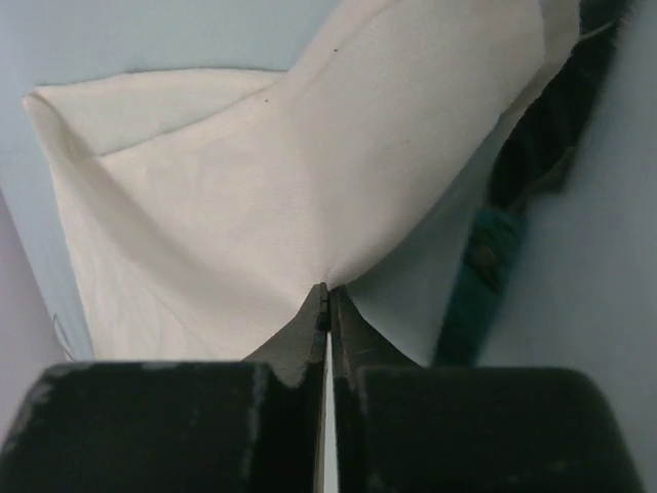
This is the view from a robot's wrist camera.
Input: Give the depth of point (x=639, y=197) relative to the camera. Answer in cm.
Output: 8.4 cm
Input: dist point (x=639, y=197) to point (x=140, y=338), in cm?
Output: 35.5 cm
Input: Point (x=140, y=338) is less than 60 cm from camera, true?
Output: yes
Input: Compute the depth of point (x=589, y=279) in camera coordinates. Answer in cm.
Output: 9.5 cm
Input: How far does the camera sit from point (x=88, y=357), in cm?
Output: 53.0 cm
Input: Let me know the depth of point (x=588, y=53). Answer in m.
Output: 0.081 m
